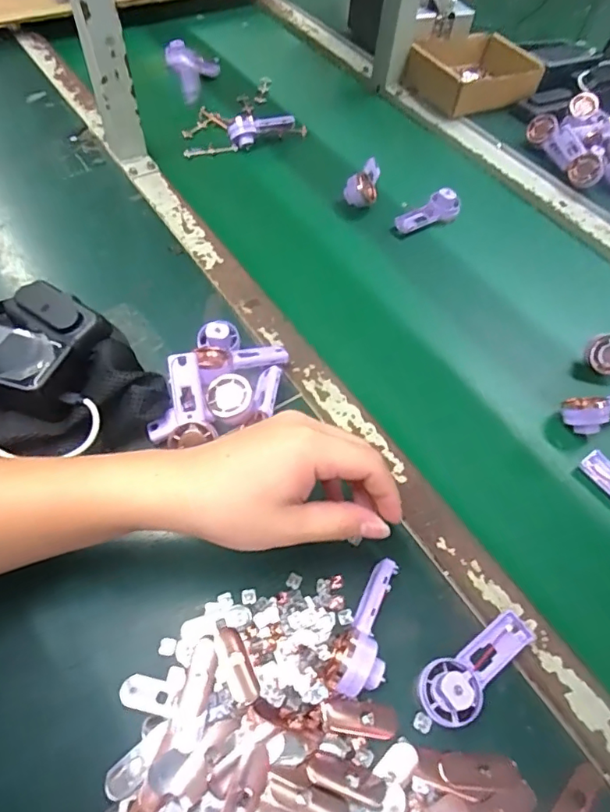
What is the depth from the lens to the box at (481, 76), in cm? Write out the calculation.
Opposite edges: (401, 79), (544, 70)
Physical span across the view: about 22.3 cm
Span in pixels = sqrt((544 - 401)^2 + (79 - 70)^2) = 143 px
Focal length: about 510 px
Depth = focal length * physical span / span in pixels = 510 * 22.3 / 143 = 79.5 cm
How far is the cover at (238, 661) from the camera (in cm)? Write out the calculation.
Opposite edges: (223, 625), (251, 706)
Physical span across the view: about 5.9 cm
Span in pixels = sqrt((251 - 223)^2 + (706 - 625)^2) = 86 px
Depth = focal length * physical span / span in pixels = 510 * 5.9 / 86 = 35.0 cm
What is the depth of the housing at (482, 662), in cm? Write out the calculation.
Opposite edges: (427, 716), (522, 621)
Physical span across the view: about 9.3 cm
Span in pixels = sqrt((522 - 427)^2 + (716 - 621)^2) = 134 px
Depth = focal length * physical span / span in pixels = 510 * 9.3 / 134 = 35.4 cm
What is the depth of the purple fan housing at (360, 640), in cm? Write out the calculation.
Opposite edges: (374, 566), (358, 695)
Physical span across the view: about 9.1 cm
Span in pixels = sqrt((374 - 358)^2 + (695 - 566)^2) = 130 px
Depth = focal length * physical span / span in pixels = 510 * 9.1 / 130 = 35.7 cm
